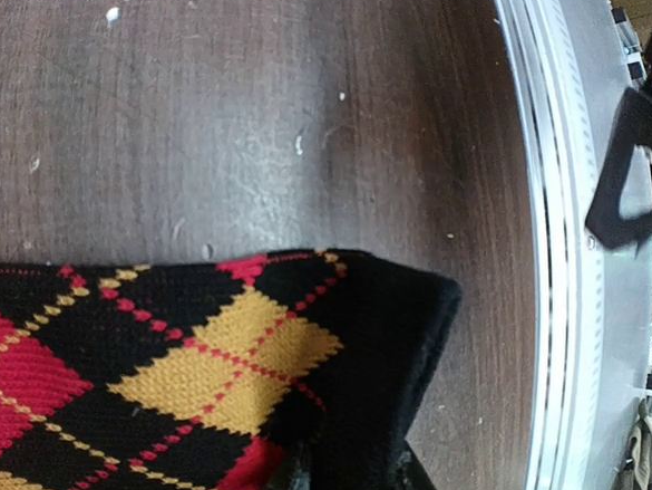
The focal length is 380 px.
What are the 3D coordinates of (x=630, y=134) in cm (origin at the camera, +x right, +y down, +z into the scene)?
(11.9, -4.6, 11.0)

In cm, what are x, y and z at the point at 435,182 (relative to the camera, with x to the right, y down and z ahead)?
(3.9, -2.3, 13.0)

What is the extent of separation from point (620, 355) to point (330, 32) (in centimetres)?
40.4

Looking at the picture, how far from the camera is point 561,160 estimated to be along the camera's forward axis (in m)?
0.202

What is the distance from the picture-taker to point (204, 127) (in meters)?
0.085

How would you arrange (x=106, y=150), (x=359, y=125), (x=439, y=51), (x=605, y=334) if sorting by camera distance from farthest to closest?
(x=605, y=334)
(x=439, y=51)
(x=359, y=125)
(x=106, y=150)

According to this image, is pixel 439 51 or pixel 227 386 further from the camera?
pixel 439 51

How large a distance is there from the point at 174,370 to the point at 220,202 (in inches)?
1.56

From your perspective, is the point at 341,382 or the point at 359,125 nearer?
the point at 341,382

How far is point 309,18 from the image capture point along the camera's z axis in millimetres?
102

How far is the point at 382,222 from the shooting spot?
115 millimetres

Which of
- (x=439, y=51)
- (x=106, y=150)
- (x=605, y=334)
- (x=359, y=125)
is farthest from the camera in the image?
(x=605, y=334)

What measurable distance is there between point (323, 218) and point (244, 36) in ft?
0.182

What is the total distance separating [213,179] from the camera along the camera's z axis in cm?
8.6

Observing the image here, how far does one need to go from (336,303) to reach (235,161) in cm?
4.2

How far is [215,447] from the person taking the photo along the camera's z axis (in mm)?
72

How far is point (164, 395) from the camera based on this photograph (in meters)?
0.068

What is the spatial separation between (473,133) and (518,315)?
89mm

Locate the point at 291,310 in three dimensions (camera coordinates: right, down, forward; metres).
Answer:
(-0.008, 0.015, 0.087)

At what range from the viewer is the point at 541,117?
0.621 feet

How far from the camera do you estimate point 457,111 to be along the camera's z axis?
14.1 centimetres

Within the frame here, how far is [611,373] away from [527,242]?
0.239 m
